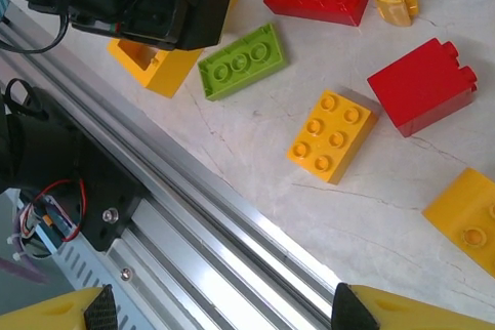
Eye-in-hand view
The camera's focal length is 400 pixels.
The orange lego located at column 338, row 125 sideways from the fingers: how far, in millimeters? right by 68 millimeters
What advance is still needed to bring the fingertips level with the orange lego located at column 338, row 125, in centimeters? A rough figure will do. 15 centimeters
